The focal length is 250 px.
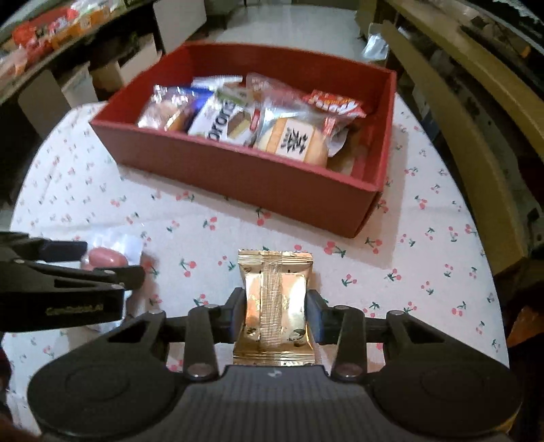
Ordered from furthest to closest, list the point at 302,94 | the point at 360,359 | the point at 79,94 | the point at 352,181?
the point at 79,94
the point at 302,94
the point at 352,181
the point at 360,359

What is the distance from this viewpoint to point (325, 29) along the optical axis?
1.125 metres

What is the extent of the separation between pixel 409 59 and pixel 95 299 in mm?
595

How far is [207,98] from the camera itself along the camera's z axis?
23.1cm

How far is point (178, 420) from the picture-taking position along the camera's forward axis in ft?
0.124

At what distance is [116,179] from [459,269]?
0.369 metres

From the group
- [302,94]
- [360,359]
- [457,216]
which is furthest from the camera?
[302,94]

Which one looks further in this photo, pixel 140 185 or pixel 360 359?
pixel 140 185

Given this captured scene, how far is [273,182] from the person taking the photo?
17.8 centimetres

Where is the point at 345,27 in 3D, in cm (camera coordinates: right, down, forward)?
(47.8, -137.4, 117.7)

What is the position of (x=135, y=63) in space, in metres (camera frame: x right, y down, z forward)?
(-0.470, -0.598, 0.618)

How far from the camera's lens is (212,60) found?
0.278 m

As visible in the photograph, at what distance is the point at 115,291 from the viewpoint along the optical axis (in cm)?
11.4

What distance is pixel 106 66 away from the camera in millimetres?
538

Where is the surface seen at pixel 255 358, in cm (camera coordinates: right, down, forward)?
(-0.9, 6.7, 12.9)

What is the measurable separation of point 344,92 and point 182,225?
23.8cm

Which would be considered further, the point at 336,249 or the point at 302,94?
the point at 302,94

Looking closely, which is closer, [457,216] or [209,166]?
[209,166]

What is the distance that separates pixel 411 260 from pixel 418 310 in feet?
0.142

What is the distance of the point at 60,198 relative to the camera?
0.776ft

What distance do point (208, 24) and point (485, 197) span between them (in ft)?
5.630

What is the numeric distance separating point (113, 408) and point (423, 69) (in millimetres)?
528

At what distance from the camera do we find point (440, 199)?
0.727 ft
